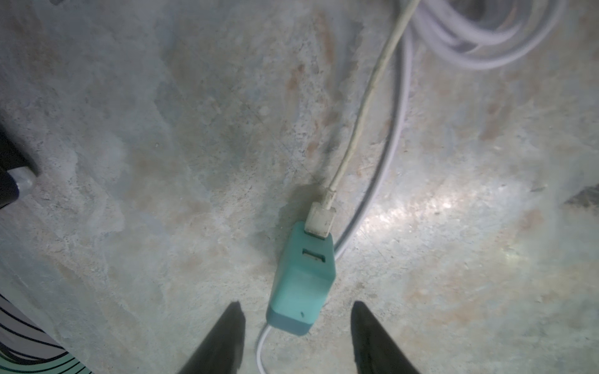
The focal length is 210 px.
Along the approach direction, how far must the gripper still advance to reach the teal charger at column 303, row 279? ~0.6 inches
